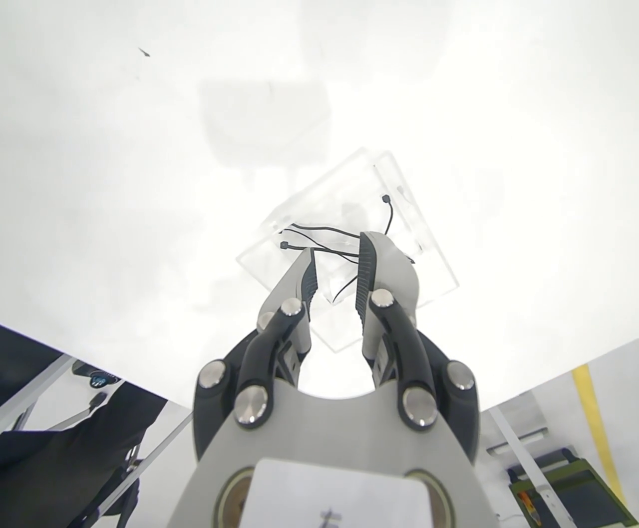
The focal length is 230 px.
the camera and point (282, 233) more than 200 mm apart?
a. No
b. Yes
a. No
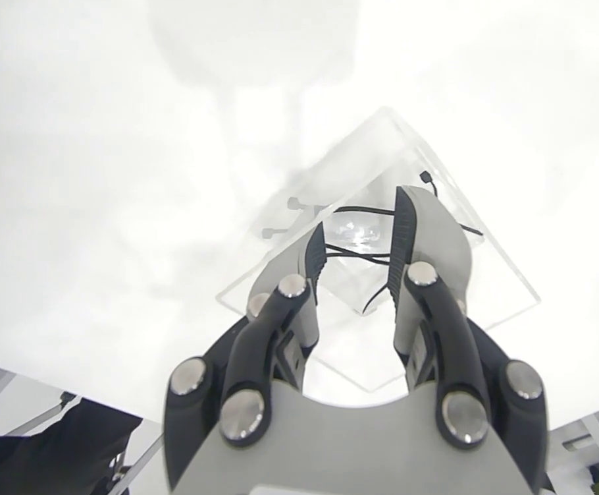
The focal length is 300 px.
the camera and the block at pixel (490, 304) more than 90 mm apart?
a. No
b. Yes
b. Yes
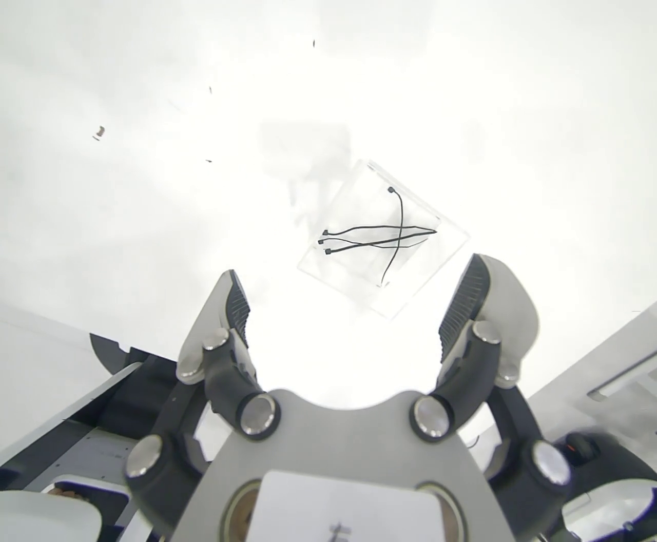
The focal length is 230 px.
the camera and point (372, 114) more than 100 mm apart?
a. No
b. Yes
b. Yes
